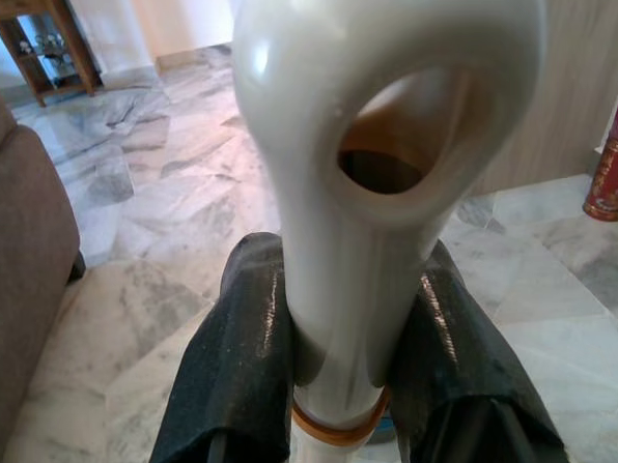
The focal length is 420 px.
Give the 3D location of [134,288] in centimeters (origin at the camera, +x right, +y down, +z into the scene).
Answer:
(-47.6, 15.5, 114.8)

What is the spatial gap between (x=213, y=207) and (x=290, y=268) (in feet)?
4.475

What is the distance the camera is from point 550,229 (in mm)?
1107

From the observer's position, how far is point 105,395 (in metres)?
0.911

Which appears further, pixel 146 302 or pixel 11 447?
pixel 146 302

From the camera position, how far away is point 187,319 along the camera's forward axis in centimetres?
103.7

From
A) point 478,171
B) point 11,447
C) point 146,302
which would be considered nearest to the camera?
point 478,171

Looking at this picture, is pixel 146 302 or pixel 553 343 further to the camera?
pixel 146 302

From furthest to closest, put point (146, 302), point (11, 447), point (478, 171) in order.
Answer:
point (146, 302) → point (11, 447) → point (478, 171)

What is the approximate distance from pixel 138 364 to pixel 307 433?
984 millimetres

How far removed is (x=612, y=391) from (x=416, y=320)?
0.956 meters

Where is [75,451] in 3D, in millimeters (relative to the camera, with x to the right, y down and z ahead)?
(-465, 437, 838)

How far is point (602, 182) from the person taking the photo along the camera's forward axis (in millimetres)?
1053

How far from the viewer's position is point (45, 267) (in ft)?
3.124

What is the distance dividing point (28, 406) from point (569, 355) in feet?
3.741

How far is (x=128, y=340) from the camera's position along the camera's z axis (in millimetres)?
1012

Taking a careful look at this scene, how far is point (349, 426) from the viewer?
9.1 centimetres

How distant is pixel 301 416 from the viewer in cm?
8.9

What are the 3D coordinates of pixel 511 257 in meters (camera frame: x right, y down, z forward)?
(0.501, 0.064, 1.050)

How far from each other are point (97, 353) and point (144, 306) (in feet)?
0.508

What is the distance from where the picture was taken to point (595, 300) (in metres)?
0.928

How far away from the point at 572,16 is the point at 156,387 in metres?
1.222

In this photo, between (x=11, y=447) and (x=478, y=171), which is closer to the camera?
(x=478, y=171)
